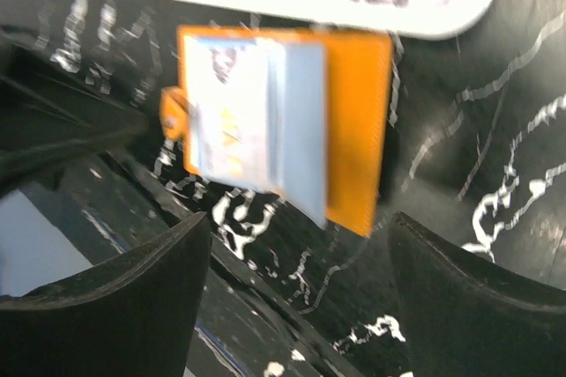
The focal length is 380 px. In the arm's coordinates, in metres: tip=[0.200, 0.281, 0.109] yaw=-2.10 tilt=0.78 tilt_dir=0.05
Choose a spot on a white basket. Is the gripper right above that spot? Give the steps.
White basket: pixel (438, 22)
Spot straight below the gripper: (355, 180)
Gap right in the picture ≈ 0.039 m
Gap up in the picture ≈ 0.075 m
Picture right, in the arm's axes = (cos(yaw), sin(yaw)) = (cos(-2.10), sin(-2.10)) = (-0.505, -0.863)
Picture up, in the arm's axes = (-sin(yaw), cos(yaw)) = (0.863, -0.505)
Move = gap right · picture right + gap up · picture up = 0.039 · (-0.505, -0.863) + 0.075 · (0.863, -0.505) = (0.045, -0.072) m
Target = tip + move = (0.200, 0.281) + (0.045, -0.072) = (0.245, 0.209) m
Length of the move = √(0.045² + (-0.072)²) = 0.085 m
Lined up (within 0.02 m)? 0.085 ≥ 0.02, so no
